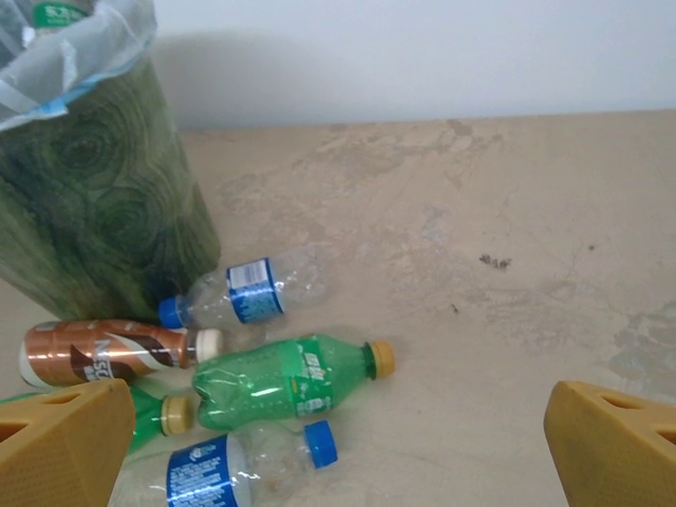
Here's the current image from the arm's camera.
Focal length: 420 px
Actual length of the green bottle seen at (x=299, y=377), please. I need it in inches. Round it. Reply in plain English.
Looks like 6 inches.
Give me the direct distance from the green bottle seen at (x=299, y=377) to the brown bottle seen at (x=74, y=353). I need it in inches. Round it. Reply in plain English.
Somewhere around 8 inches.
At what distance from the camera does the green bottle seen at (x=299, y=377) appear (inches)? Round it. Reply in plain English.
Somewhere near 12 inches.
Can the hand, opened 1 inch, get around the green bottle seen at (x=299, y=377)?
no
